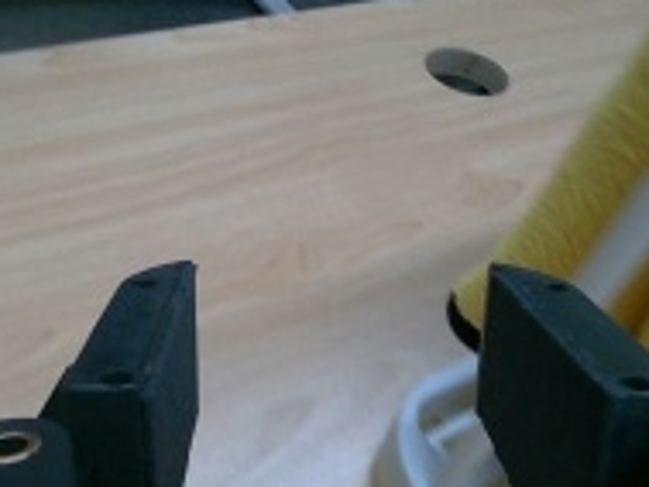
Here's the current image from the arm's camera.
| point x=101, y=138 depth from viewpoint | 32.8 cm |
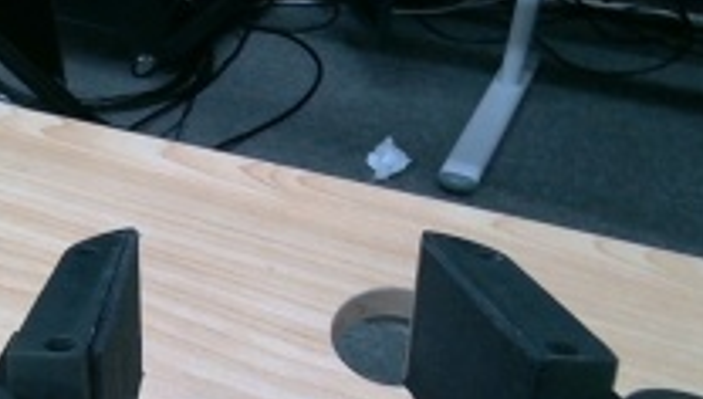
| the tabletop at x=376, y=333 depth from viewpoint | 29.1 cm |
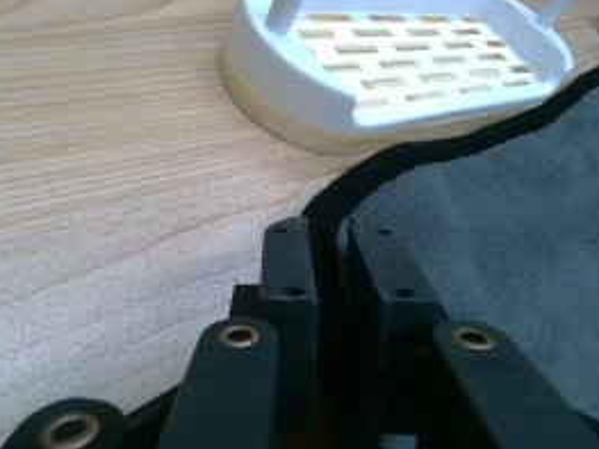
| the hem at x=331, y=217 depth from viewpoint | 13.2 cm |
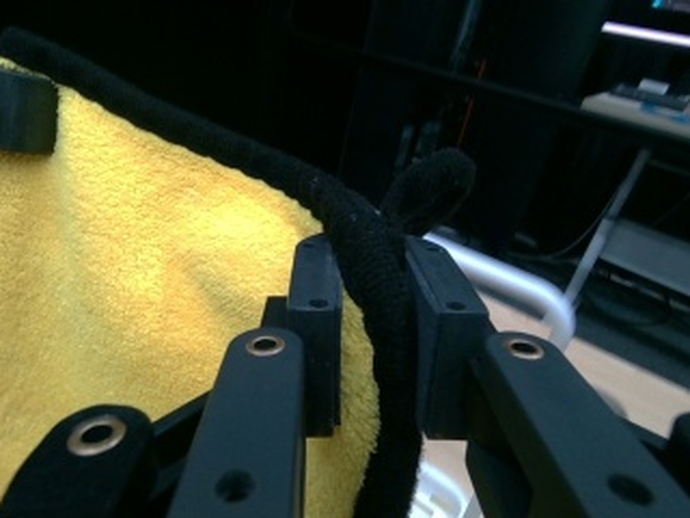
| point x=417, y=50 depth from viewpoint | 145.3 cm |
